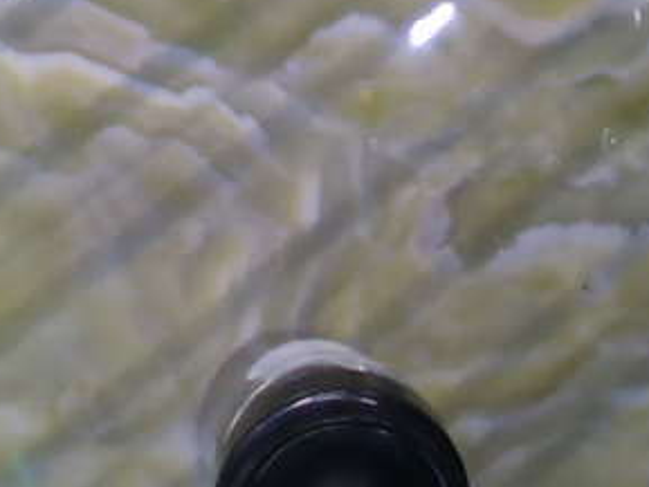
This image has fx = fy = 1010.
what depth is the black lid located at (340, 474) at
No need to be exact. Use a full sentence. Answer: The estimated depth of the black lid located at (340, 474) from the camera is 22 cm.
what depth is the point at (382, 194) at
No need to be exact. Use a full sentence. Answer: The estimated depth of the point at (382, 194) from the camera is 37 cm.
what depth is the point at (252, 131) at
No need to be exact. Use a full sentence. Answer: The estimated depth of the point at (252, 131) from the camera is 36 cm.
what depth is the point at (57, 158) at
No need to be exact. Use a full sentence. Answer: The estimated depth of the point at (57, 158) from the camera is 35 cm.
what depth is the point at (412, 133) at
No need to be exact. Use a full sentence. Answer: The estimated depth of the point at (412, 133) from the camera is 37 cm.
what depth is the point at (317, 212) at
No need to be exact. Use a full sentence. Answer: The estimated depth of the point at (317, 212) from the camera is 36 cm.
